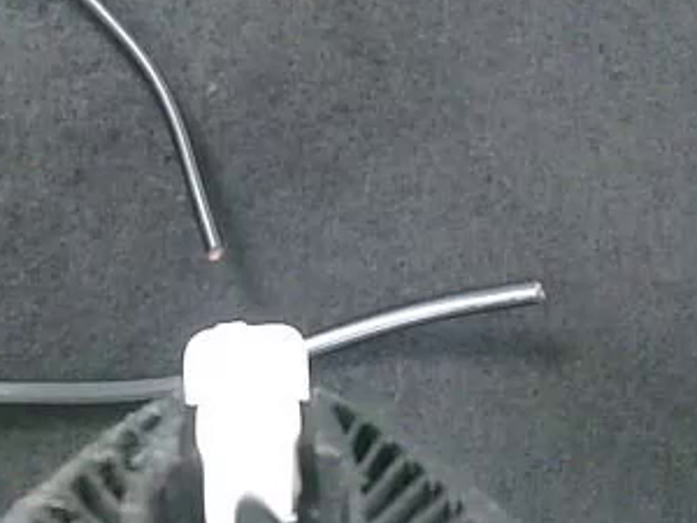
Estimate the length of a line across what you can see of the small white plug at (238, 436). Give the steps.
Real size ~ 1.2 cm
Edge pixels: (196, 435), (298, 439)
Apparent size = sqrt((298 - 196)**2 + (439 - 435)**2) = 102 px
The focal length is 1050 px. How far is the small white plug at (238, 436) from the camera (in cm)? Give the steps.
Distance = focal length * real size / apparent size = 1050 * 1.2 / 102 = 12.4 cm
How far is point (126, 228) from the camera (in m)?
0.220
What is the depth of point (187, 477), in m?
0.118
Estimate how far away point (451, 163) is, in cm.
22.4
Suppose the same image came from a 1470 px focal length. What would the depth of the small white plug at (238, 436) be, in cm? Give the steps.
Distance = focal length * real size / apparent size = 1470 * 1.2 / 102 = 17.3 cm
